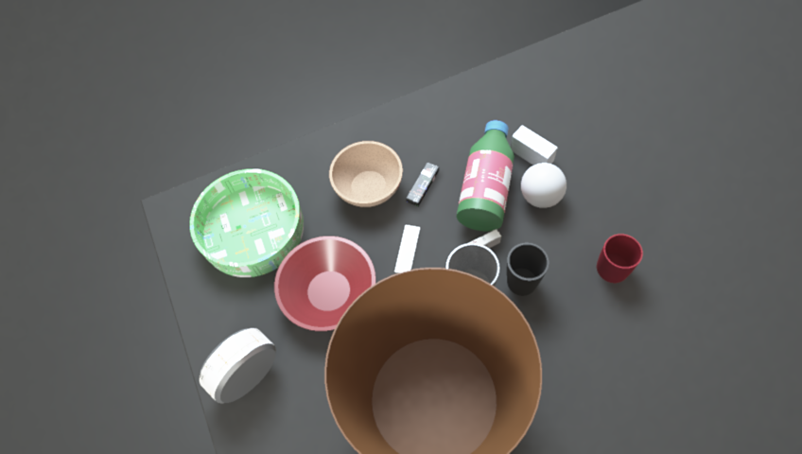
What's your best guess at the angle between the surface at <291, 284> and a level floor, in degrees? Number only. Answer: 44
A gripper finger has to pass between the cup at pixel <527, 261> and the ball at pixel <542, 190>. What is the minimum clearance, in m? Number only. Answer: 0.075
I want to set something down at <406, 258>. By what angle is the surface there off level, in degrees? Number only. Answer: 0
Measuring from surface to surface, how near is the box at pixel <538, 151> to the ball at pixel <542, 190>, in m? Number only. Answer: 0.010
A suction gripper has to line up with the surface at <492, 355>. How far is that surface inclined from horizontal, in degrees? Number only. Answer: 75
